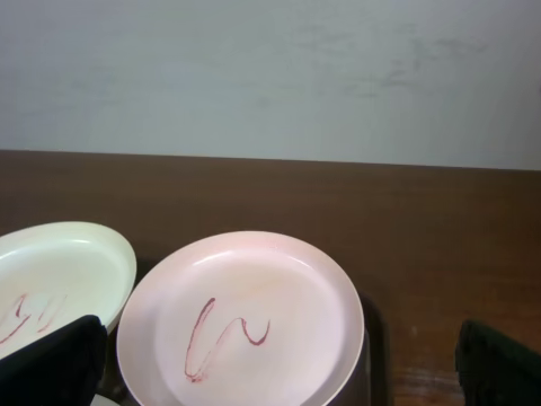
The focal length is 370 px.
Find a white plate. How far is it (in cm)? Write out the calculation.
Location: (242, 321)
Endpoints: (121, 319), (362, 319)
Size in pixels = 362 - 121 = 241 px
Physical size ~ 18.2 cm
Distance = focal length * physical size / size in pixels = 370 * 18.2 / 241 = 27.9 cm
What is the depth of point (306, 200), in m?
0.487
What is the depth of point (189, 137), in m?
0.578
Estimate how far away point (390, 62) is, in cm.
49.4
